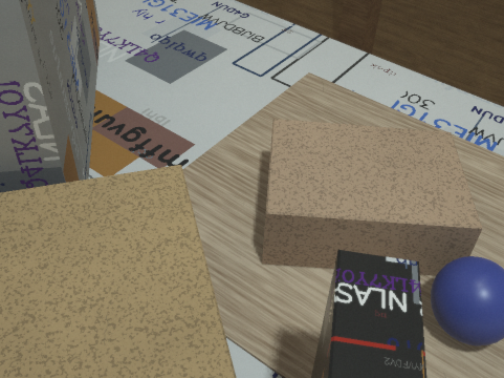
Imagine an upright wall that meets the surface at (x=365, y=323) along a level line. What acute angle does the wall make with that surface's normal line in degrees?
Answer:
0
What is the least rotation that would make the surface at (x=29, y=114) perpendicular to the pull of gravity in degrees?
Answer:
90
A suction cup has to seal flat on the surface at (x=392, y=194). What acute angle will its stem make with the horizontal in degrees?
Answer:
90
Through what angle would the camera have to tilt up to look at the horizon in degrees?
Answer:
45
